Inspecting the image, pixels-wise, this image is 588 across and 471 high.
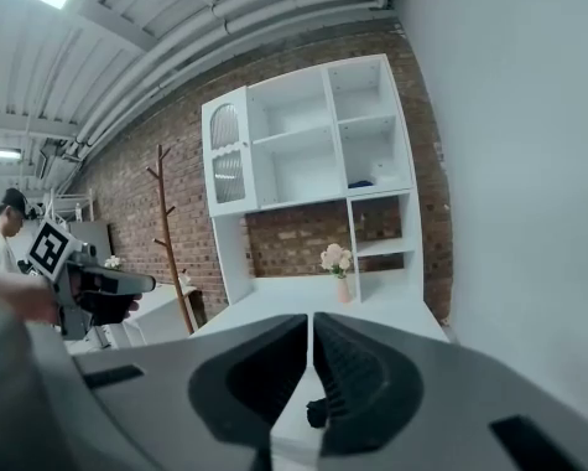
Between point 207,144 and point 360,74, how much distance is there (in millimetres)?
884

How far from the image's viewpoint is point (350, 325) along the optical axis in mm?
94

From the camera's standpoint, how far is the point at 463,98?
0.516 metres

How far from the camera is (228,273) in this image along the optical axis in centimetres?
104.5

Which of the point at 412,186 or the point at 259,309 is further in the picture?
the point at 259,309

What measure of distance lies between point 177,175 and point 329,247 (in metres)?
1.414

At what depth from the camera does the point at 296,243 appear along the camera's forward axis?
1.183 metres

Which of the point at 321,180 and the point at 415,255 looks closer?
the point at 415,255

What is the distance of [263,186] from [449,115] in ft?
3.446

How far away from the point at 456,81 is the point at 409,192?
2.032 feet

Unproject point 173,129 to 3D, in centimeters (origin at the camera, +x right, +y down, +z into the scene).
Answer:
(-108.6, -91.7, 138.6)

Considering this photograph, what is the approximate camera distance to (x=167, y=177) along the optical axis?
1.474m

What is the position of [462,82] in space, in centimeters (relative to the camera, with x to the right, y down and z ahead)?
(72.9, -66.9, 47.8)

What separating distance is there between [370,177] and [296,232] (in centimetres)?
55.5

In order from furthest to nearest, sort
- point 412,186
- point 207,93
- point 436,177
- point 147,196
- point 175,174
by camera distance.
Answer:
point 147,196, point 175,174, point 207,93, point 436,177, point 412,186

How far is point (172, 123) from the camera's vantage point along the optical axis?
138.4cm

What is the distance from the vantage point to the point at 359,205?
3.361 ft

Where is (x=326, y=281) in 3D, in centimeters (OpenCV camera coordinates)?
(18.4, 27.0, 106.1)

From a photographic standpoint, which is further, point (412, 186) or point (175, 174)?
point (175, 174)

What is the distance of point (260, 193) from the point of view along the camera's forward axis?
0.896m

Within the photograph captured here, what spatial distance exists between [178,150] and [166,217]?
2.525ft

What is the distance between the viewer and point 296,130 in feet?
2.542

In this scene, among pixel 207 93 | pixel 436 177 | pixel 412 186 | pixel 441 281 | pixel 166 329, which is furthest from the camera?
pixel 207 93
